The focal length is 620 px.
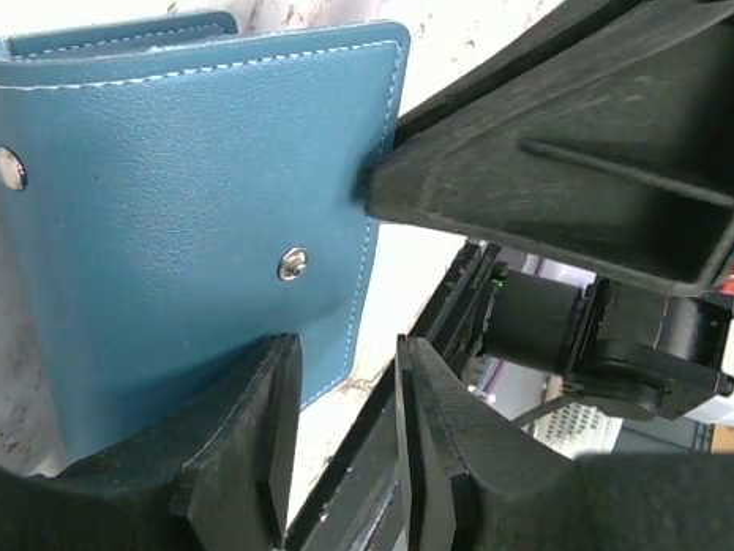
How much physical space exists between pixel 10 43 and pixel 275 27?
78 millimetres

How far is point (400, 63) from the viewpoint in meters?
0.13

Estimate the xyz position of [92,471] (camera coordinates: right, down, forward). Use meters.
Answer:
(-0.032, 0.023, 0.072)

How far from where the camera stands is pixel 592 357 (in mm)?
360

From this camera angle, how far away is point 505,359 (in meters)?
0.41

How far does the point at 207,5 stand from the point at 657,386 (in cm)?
31.3

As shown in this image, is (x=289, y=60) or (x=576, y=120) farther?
(x=576, y=120)

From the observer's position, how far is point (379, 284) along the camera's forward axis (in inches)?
10.79

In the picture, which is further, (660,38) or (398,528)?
(398,528)

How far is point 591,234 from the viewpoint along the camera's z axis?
146 mm

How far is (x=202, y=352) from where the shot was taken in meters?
0.13

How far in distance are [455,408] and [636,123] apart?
7.8cm

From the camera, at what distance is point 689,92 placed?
0.13m

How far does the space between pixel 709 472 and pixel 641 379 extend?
350 millimetres

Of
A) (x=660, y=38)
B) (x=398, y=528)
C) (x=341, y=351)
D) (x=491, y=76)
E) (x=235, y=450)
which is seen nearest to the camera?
(x=235, y=450)

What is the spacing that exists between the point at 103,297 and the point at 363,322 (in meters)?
0.17

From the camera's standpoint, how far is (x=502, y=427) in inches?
3.55

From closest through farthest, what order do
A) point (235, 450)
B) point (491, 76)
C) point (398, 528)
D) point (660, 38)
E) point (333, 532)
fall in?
point (235, 450) < point (660, 38) < point (491, 76) < point (333, 532) < point (398, 528)

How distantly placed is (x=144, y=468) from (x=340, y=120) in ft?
0.26

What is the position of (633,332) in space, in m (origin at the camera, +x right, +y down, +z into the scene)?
(0.154, 0.033, 0.354)

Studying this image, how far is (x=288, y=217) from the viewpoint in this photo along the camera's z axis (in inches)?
5.08

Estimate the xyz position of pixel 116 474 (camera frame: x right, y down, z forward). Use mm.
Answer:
(-29, 23, 70)
